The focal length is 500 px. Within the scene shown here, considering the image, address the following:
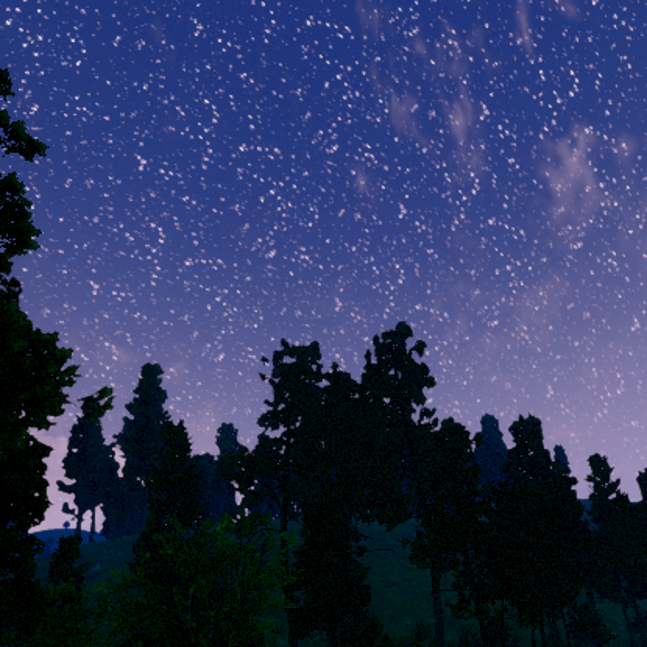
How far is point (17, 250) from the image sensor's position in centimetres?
2228

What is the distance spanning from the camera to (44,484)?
42463 millimetres

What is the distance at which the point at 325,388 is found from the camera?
79.2 m

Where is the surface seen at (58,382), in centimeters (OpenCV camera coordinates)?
(-791, 200, 1564)

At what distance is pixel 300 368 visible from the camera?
80.1 m

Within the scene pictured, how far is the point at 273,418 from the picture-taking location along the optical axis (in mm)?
78047

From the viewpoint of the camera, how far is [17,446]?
16987 mm

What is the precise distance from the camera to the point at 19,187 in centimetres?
2153

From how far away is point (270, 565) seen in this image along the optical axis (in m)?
40.5

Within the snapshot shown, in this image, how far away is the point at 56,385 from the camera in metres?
15.5
